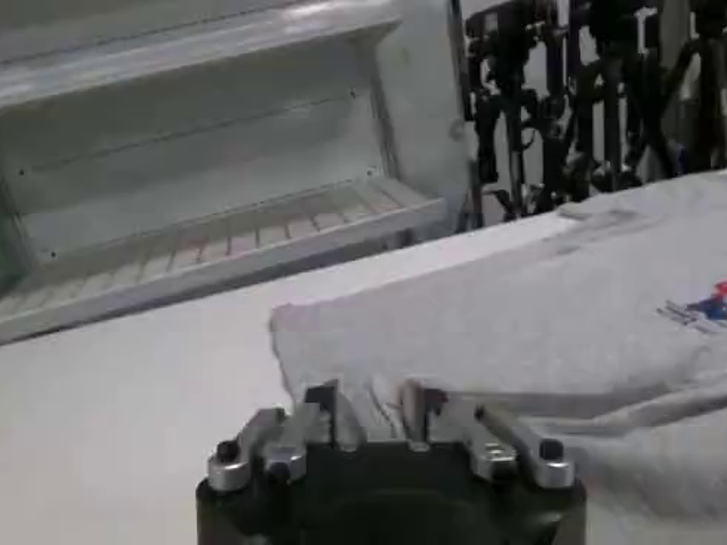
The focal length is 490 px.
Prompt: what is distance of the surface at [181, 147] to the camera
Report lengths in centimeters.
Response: 114.6 cm

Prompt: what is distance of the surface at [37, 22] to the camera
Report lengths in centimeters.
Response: 103.6 cm

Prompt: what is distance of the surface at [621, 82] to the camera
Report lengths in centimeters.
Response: 113.1 cm

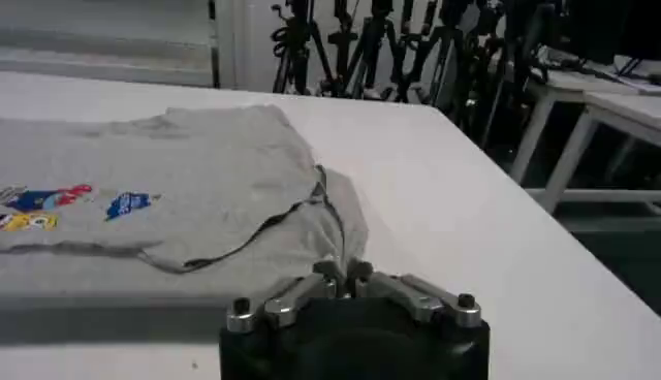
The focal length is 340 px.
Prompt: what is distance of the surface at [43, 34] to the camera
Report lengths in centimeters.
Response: 116.2 cm

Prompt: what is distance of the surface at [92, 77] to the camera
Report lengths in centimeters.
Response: 93.8 cm

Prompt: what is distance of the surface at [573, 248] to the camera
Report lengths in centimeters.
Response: 34.2 cm

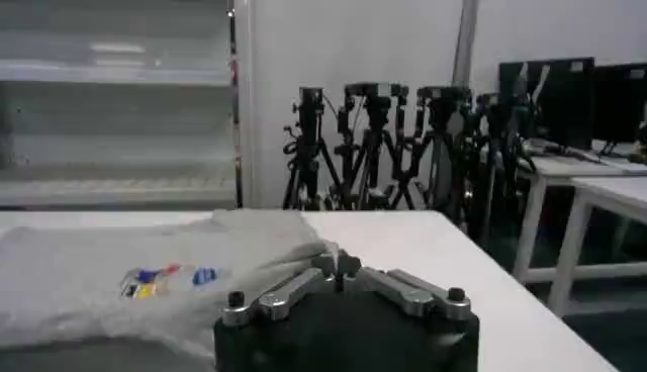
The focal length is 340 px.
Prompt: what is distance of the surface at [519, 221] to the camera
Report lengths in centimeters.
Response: 139.7 cm

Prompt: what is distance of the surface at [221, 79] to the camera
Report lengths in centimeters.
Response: 104.2 cm

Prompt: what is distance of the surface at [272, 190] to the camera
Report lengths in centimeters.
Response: 166.2 cm

